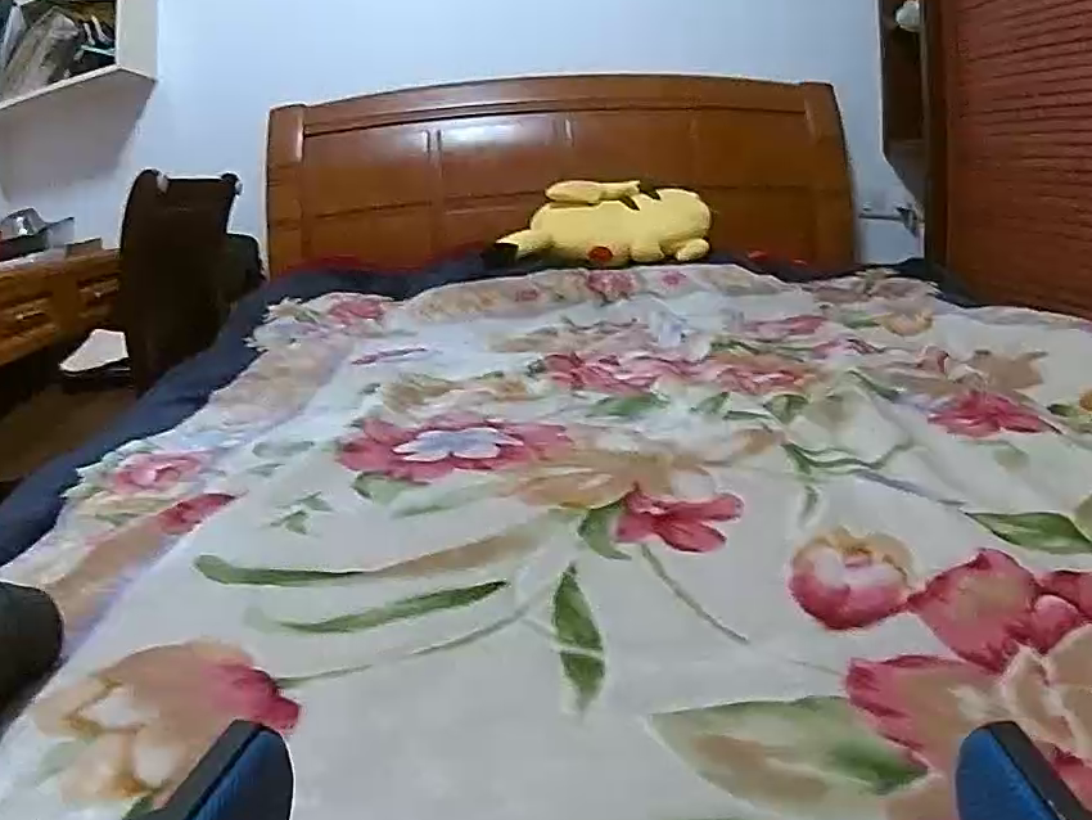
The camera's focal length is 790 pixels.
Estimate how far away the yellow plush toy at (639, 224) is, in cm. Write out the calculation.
Actual span ≈ 38.4 cm
Endpoints: (530, 221), (712, 226)
Apparent span = √((712 - 530)² + (226 - 221)²) = 182 px
Depth = focal length × actual span / apparent span = 790 × 38.4 / 182 = 166.7 cm
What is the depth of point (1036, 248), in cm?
127.1
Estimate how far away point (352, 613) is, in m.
0.41
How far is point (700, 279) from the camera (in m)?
1.48
